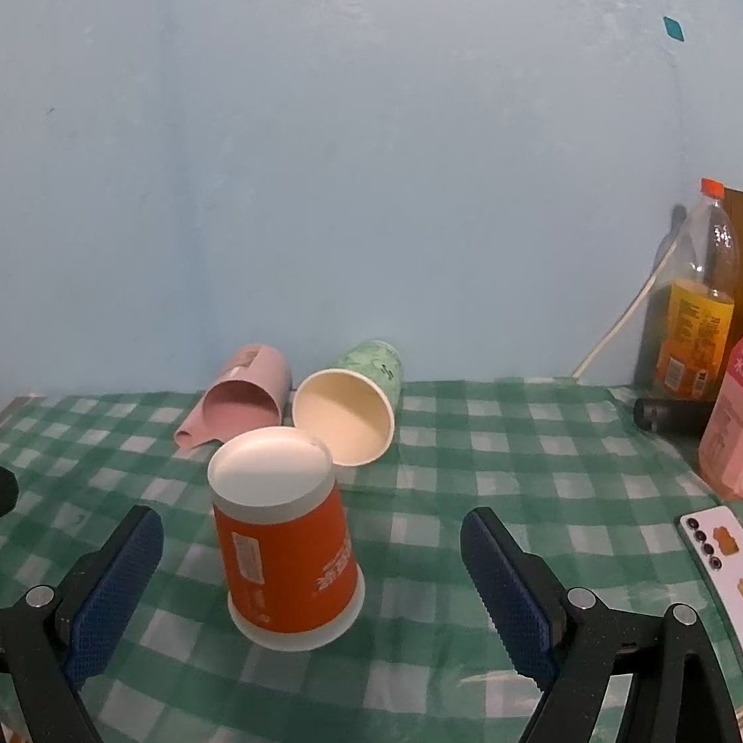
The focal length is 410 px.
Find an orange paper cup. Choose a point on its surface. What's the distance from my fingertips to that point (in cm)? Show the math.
Where the fingertips would meet: at (318, 518), depth ≈ 12.9 cm
Orange paper cup: at (288, 557), depth ≈ 17.5 cm
Ahead = object depth - fingertip depth = 17.5 - 12.9 = 4.6 cm
Right of the fingertips ≈ -1.3 cm
Down from the fingertips ≈ 3.2 cm
Straight-line distance = sqrt(ahead^2 + right^2 + down^2) = sqrt(4.6^2 + (-1.3)^2 + 3.2^2) = 5.8 cm
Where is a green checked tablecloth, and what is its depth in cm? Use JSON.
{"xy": [463, 491], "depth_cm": 30.4}
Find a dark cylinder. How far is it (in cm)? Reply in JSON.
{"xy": [663, 414], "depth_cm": 30.5}
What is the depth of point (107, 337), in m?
0.47
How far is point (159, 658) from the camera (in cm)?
19.9
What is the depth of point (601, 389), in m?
0.39
